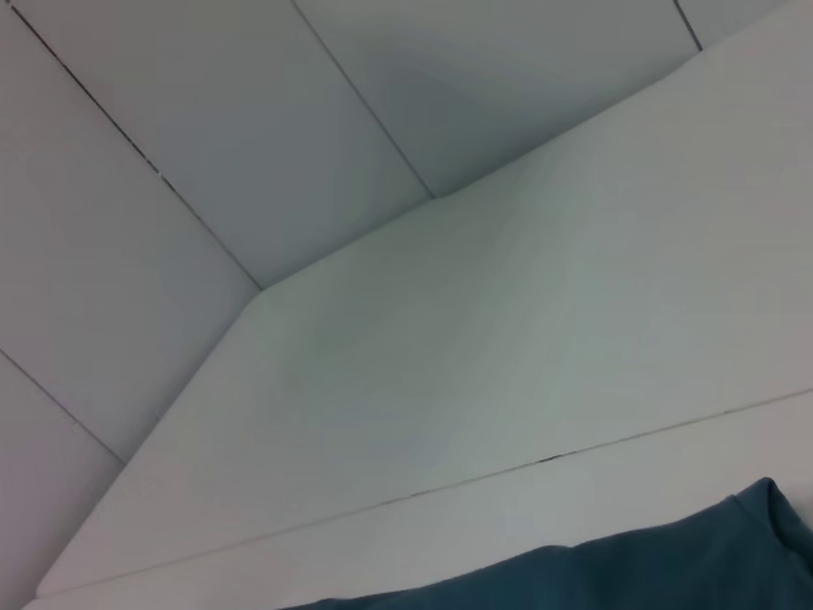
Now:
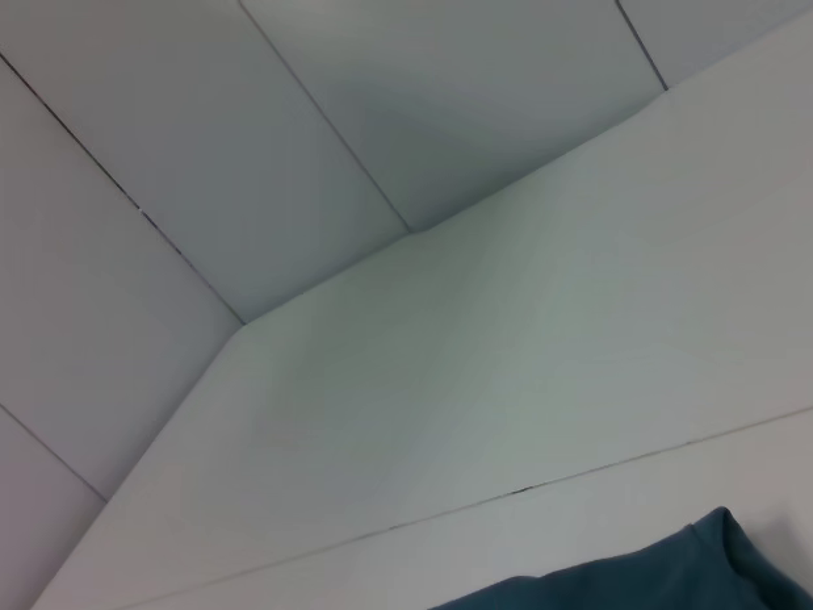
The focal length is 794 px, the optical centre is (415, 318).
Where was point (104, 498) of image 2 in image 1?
[122, 461]
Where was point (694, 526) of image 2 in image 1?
[737, 497]
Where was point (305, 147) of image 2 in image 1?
[325, 109]
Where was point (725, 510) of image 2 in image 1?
[770, 481]
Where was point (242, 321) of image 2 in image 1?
[260, 286]
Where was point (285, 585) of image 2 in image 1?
[307, 550]
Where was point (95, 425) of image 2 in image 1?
[113, 388]
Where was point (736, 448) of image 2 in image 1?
[779, 418]
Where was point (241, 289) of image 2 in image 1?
[259, 255]
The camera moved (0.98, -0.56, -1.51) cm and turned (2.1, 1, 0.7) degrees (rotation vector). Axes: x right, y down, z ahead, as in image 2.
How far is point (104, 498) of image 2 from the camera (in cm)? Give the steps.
Same point in image 1: (122, 461)
Lens distortion: small
Without the rotation = (122, 461) rotated by (-2.1, -1, -0.7) degrees = (106, 496)
Shift in x = 106 - 104 = 2 px, too small to triangulate
Depth: about 111.2 cm
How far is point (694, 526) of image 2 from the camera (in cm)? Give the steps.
Same point in image 1: (737, 497)
Lens distortion: small
Without the rotation = (737, 497) rotated by (-2.1, -1, -0.7) degrees = (726, 523)
Shift in x = 726 - 694 = 32 px
Pixels from centre = 726 - 415 = 311 px
Depth = (focal length * move right - pixels from centre * move ahead) / shift = (794 * 0.98 - 311 * (-1.51)) / 32 = (778.12 - (-469.61)) / 32 = 1247.73 / 32 = 39.0 cm
